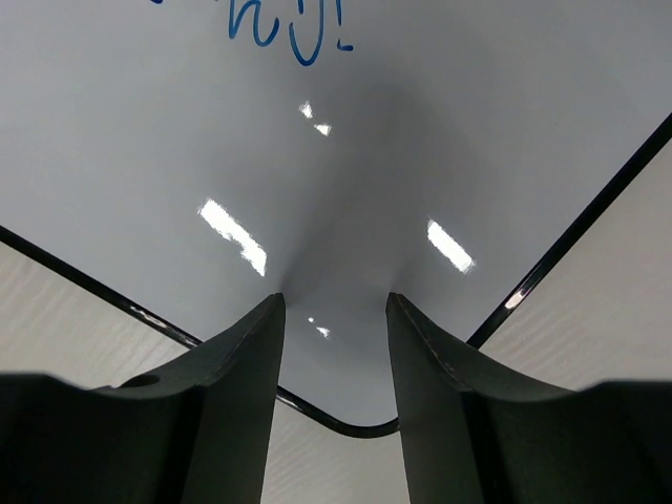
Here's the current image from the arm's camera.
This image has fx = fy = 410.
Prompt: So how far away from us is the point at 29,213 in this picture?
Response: 15 cm.

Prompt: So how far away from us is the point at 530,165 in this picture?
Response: 15 cm.

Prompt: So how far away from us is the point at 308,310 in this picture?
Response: 16 cm.

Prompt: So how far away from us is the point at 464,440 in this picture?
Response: 6 cm.

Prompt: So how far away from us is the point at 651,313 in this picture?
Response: 17 cm.

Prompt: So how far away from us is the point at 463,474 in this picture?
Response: 6 cm.

